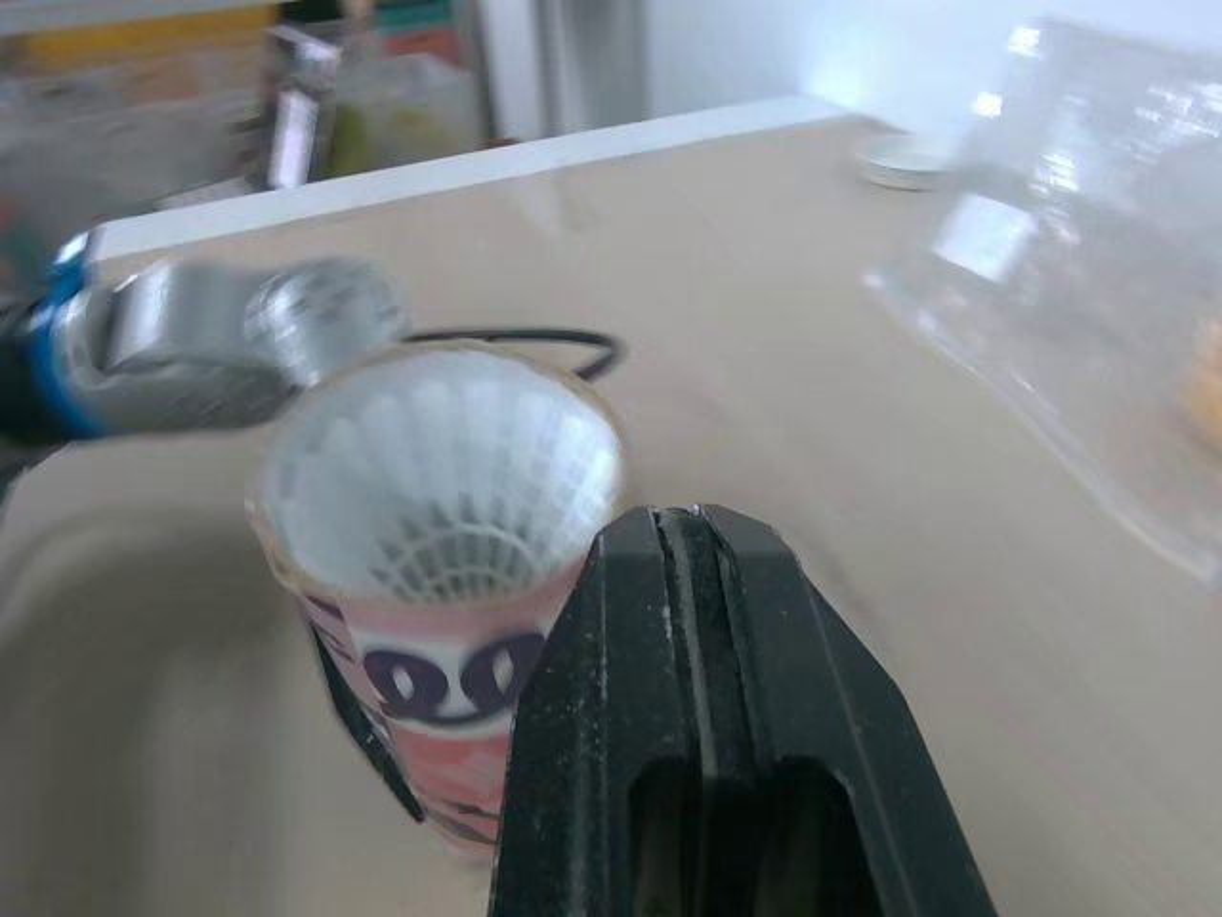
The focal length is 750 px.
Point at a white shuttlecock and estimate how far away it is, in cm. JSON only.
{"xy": [447, 472], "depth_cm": 17.2}
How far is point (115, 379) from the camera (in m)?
0.277
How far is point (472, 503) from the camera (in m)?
0.174
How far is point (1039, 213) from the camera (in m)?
0.428
